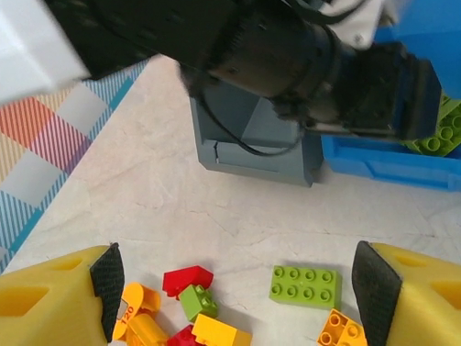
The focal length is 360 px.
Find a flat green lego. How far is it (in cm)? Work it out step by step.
Pixel: (306, 284)
Endpoints: (270, 284), (341, 290)
Span in pixels = sqrt((341 - 270)^2 + (290 - 284)^2) = 71 px
Actual span: about 6.5 cm
Distance = focal length * actual span / span in pixels = 360 * 6.5 / 71 = 33.0 cm
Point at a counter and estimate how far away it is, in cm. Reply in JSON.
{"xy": [217, 208], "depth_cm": 46.4}
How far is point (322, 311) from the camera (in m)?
0.330
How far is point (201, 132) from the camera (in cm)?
45.2
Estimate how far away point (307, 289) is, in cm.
32.7
